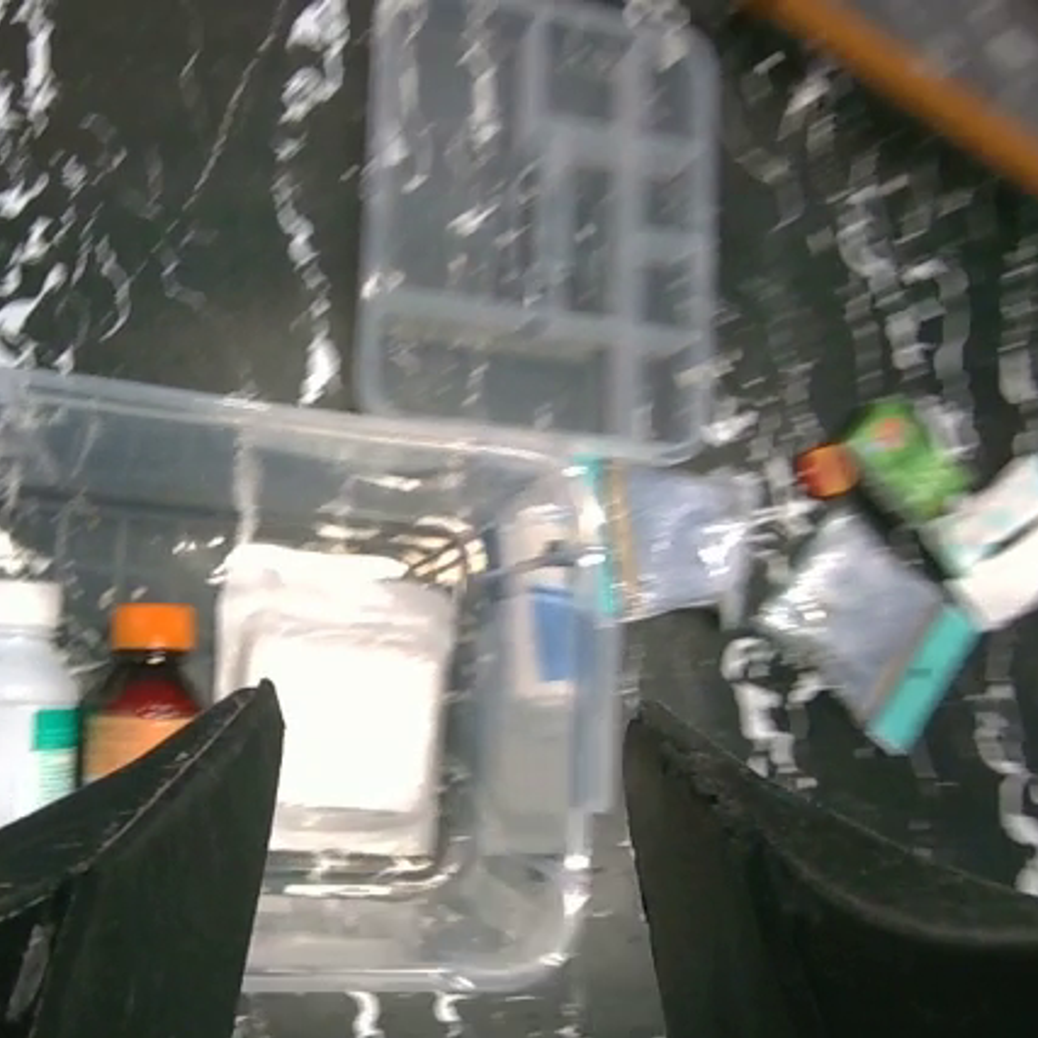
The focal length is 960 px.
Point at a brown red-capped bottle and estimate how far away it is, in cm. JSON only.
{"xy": [144, 698], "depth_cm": 33.3}
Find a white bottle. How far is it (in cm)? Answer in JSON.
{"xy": [8, 698], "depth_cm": 31.9}
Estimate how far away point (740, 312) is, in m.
0.460
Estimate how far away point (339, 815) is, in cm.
37.1
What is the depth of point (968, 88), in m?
0.510
